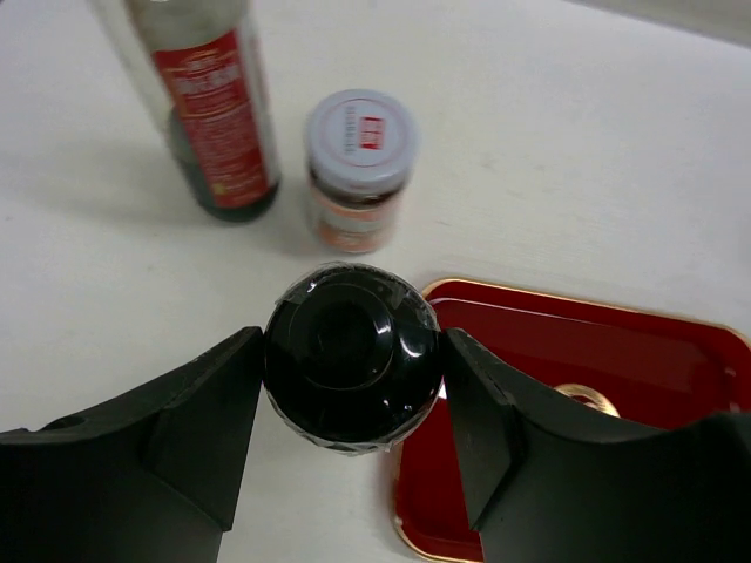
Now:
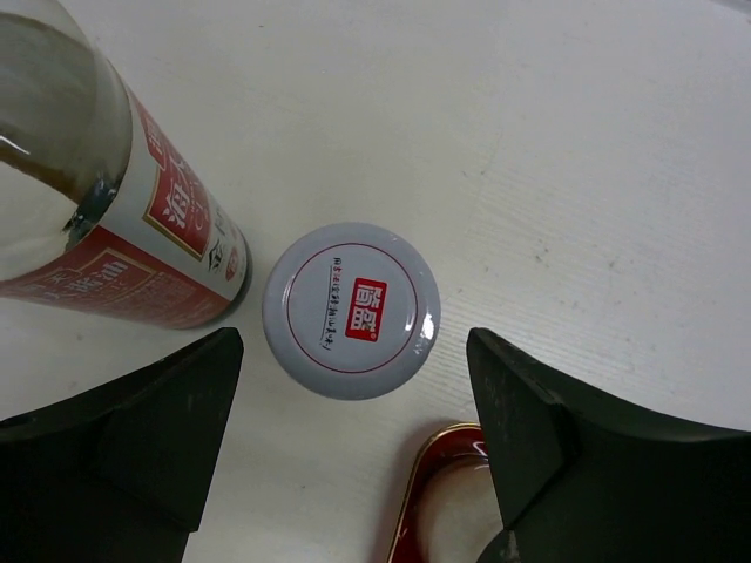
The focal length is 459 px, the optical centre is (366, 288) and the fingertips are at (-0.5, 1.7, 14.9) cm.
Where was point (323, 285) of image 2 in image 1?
[342, 121]
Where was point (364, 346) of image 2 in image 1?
[372, 152]
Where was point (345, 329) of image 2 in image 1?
[359, 143]
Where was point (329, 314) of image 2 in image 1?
[347, 137]
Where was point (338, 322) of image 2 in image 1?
[354, 140]
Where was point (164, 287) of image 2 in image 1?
[242, 122]
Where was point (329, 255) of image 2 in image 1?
[346, 105]
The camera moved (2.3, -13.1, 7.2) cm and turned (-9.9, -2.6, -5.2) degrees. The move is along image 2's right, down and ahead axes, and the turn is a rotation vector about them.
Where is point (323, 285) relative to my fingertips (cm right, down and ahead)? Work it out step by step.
Same point in image 1: (342, 121)
Lens distortion: small
With the camera's turn undone = (342, 121) rotated by (9.9, 2.6, 5.2) degrees = (382, 24)
Parallax in y = 24 - 285 = -261 px
Pixels from centre = 24 - 288 = -264 px
Depth = (focal length * move down - pixels from centre * move ahead) / parallax = (459 * (-13.1) - (-264) * 7.2) / (-261) = (-6012.9 - (-1900.8)) / (-261) = -4112.1 / (-261) = 15.8 cm
Right of the camera = (x - centre x) * depth / focal length = (323 - 366) * 15.8 / 459 = -1.5 cm
Down from the camera = (y - centre y) * depth / focal length = (285 - 288) * 15.8 / 459 = -0.1 cm
Offset = (right, down, depth) - fingertips = (-1.5, -0.1, 15.8) - (-0.5, 1.7, 14.9) = (-1.0, -1.8, 0.9) cm
Would the fingertips close on that exact spot? no
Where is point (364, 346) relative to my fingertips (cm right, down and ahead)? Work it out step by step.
Same point in image 1: (372, 152)
Lens distortion: small
With the camera's turn undone = (372, 152) rotated by (9.9, 2.6, 5.2) degrees = (411, 62)
Parallax in y = 62 - 346 = -284 px
Pixels from centre = 62 - 288 = -226 px
Depth = (focal length * move down - pixels from centre * move ahead) / parallax = (459 * (-13.1) - (-226) * 7.2) / (-284) = (-6012.9 - (-1627.2)) / (-284) = -4385.7 / (-284) = 15.4 cm
Right of the camera = (x - centre x) * depth / focal length = (364 - 366) * 15.4 / 459 = -0.1 cm
Down from the camera = (y - centre y) * depth / focal length = (346 - 288) * 15.4 / 459 = 1.9 cm
Offset = (right, down, depth) - fingertips = (-0.1, 1.9, 15.4) - (-0.5, 1.7, 14.9) = (0.4, 0.2, 0.5) cm
Would the fingertips close on that exact spot? yes
